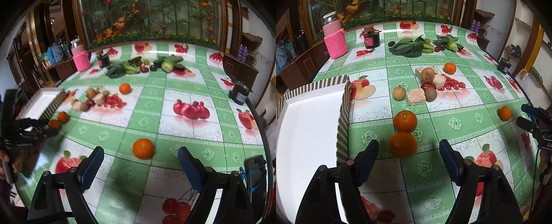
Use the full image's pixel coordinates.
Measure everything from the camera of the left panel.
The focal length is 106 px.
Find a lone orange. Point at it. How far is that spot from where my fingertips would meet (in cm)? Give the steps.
Where the fingertips would meet: at (141, 148), depth ≈ 12.9 cm
Lone orange: at (143, 149), depth ≈ 14.6 cm
Ahead = object depth - fingertip depth = 14.6 - 12.9 = 1.7 cm
Right of the fingertips ≈ 0.3 cm
Down from the fingertips ≈ 0.6 cm
Total distance = √(ahead² + right² + down²) = √(1.7² + 0.3² + 0.6²) = 1.8 cm
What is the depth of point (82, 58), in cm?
41.3
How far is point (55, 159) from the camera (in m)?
0.158
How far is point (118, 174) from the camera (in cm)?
14.4
